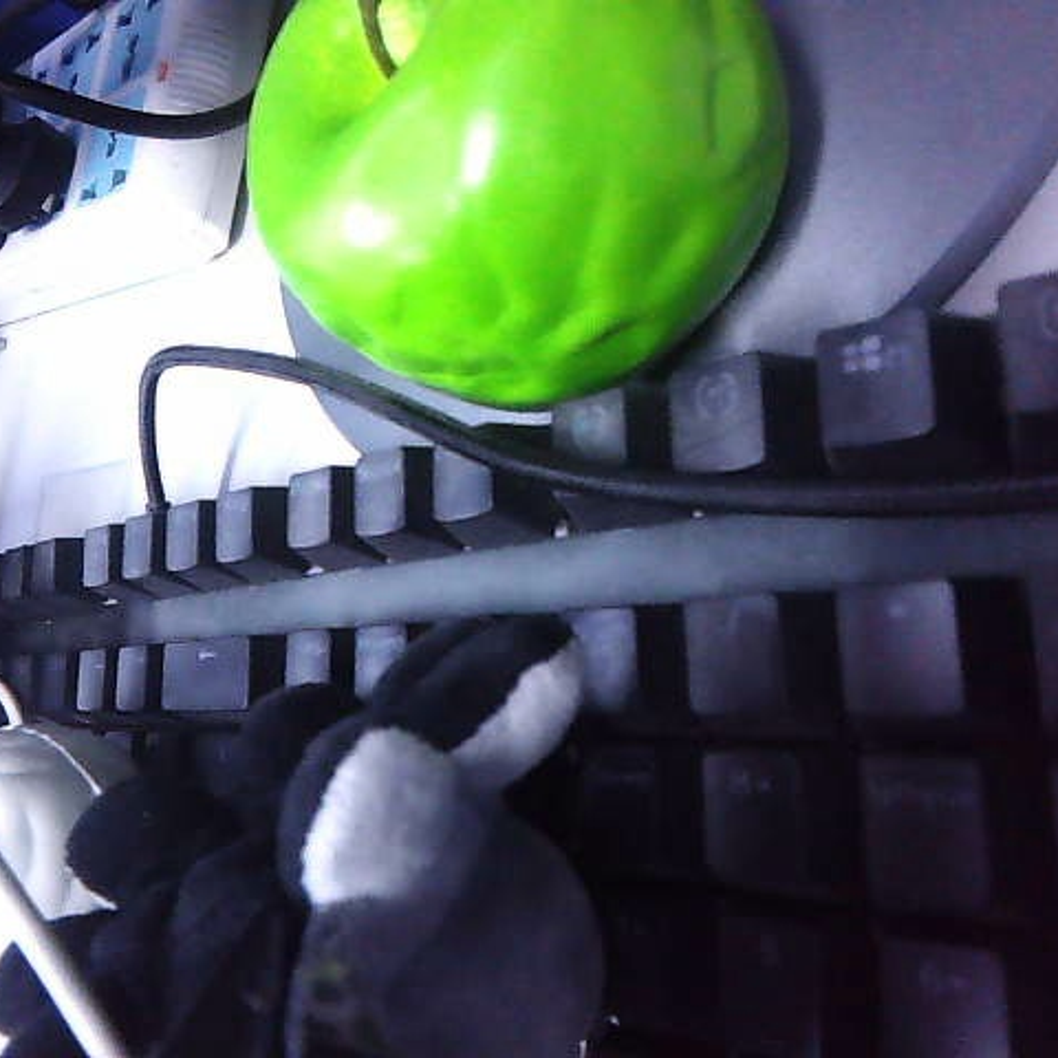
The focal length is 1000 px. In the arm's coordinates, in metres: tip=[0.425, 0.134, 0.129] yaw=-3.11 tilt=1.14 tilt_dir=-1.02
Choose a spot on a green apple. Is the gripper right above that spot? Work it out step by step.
Green apple: pixel (512, 203)
Going straight down, the gripper lands at: (389, 917)
Gap right in the picture ≈ 0.016 m
Gap up in the picture ≈ 0.084 m
Picture right, in the arm's axes = (cos(yaw), sin(yaw)) = (cos(-3.11), sin(-3.11)) = (-1.000, -0.032)
Picture up, in the arm's axes = (-sin(yaw), cos(yaw)) = (0.032, -1.000)
Move = gap right · picture right + gap up · picture up = 0.016 · (-1.000, -0.032) + 0.084 · (0.032, -1.000) = (-0.013, -0.085) m
Goal = tip + move = (0.425, 0.134) + (-0.013, -0.085) = (0.412, 0.049) m
Distance to move = √((-0.013)² + (-0.085)²) = 0.086 m
Lined up (within 0.02 m)? 0.086 ≥ 0.02, so no
